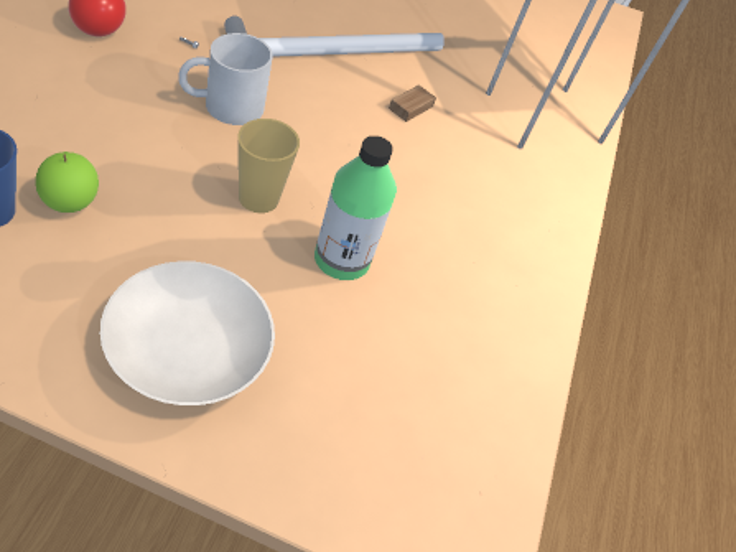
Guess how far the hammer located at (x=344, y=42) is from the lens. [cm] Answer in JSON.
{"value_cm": 111.4}
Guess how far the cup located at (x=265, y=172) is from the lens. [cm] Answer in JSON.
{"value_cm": 85.0}
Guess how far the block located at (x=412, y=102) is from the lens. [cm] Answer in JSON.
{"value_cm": 107.0}
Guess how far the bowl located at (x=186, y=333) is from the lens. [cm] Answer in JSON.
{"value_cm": 78.3}
